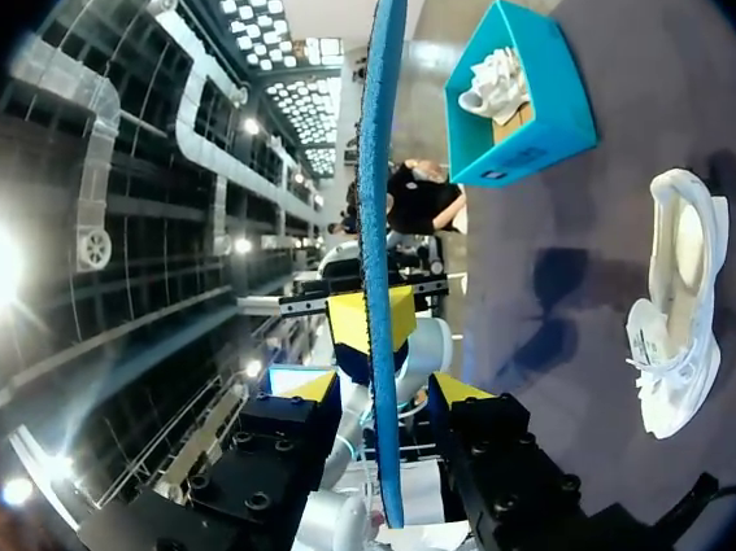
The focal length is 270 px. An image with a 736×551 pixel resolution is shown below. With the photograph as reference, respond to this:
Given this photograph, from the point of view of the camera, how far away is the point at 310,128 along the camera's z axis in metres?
6.836

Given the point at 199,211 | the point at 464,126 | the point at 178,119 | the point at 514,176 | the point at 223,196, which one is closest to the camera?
the point at 514,176

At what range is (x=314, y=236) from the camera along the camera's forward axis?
24.929ft

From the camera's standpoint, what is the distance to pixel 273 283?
7.553 meters

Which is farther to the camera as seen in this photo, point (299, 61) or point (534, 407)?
point (299, 61)

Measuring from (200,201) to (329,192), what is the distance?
3.418 meters

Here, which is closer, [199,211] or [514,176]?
[514,176]

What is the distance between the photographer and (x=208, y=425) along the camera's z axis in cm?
483.9

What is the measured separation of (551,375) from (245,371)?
7.432 meters

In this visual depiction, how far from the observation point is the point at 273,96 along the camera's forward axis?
627.7cm

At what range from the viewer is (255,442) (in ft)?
0.239

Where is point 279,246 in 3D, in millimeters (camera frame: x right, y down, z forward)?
(-2536, -811, 7536)

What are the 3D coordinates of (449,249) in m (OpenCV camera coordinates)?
(0.986, -0.315, 3.195)

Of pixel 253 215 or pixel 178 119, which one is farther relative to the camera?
pixel 253 215

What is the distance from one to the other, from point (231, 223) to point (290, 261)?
2019mm

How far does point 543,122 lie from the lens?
271 millimetres

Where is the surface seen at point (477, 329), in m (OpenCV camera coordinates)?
(0.345, 0.175, 0.811)

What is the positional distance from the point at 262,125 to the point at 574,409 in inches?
335.98

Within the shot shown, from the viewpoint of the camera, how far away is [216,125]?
512.2cm

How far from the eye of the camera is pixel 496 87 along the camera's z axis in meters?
0.419

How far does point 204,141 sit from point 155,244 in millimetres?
2517

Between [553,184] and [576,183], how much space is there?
69 mm

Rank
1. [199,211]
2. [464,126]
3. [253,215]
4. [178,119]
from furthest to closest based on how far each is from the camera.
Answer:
[253,215] → [199,211] → [178,119] → [464,126]
